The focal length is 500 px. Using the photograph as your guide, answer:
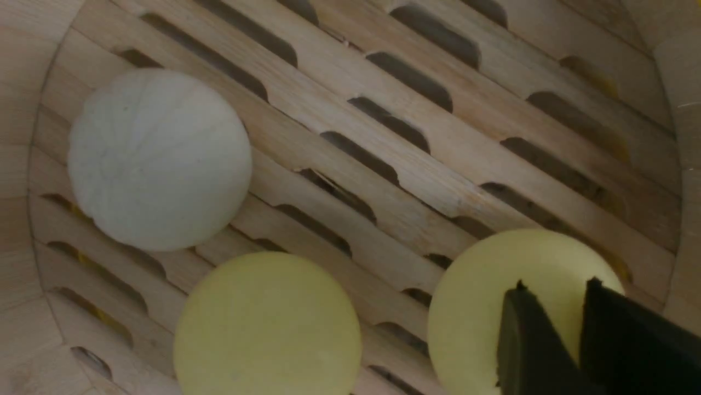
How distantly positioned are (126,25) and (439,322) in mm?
138

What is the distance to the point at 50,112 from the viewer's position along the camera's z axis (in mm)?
172

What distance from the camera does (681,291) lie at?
0.142m

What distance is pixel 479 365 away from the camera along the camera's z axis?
0.128 metres

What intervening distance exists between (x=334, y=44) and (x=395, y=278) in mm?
77

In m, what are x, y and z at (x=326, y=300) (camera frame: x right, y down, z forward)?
(-0.010, 0.026, 0.140)

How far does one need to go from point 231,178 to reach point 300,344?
0.168ft

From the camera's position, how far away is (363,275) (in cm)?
16.1

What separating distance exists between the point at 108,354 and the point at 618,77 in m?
0.189

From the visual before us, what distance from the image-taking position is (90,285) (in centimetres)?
17.6

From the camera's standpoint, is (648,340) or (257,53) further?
(257,53)

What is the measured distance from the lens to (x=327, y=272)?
0.490ft

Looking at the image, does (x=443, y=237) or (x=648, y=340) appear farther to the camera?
(x=443, y=237)

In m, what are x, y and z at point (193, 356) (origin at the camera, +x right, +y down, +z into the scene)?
(-0.048, 0.043, 0.142)

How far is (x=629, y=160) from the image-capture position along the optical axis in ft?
0.484

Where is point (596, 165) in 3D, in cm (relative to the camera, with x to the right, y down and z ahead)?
(7.0, -1.2, 14.9)

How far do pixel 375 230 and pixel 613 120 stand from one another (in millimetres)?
78

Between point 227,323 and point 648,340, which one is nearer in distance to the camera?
point 648,340

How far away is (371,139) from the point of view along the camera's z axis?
6.23 inches

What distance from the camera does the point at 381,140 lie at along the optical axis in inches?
6.22

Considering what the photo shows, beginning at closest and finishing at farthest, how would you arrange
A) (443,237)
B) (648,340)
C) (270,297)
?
(648,340)
(270,297)
(443,237)

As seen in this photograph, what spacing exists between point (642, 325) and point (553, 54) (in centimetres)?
8.7

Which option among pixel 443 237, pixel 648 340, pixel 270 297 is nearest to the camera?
pixel 648 340
